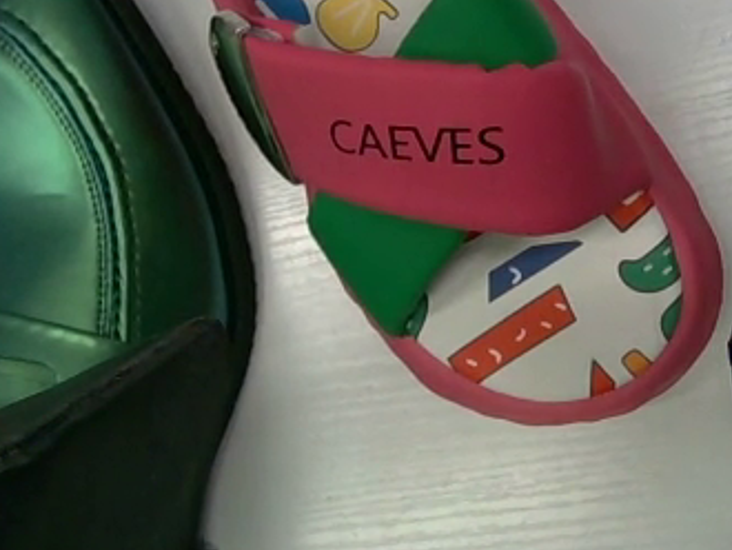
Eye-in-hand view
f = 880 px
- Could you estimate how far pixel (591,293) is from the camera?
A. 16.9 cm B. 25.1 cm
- B.
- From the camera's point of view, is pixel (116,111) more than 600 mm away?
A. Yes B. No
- B.
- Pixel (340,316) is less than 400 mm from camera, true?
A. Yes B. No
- A.
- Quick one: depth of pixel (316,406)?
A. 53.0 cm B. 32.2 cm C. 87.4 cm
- B.
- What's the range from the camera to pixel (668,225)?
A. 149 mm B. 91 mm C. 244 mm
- C.
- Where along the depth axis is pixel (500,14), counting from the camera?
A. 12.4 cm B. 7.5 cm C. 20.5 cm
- C.
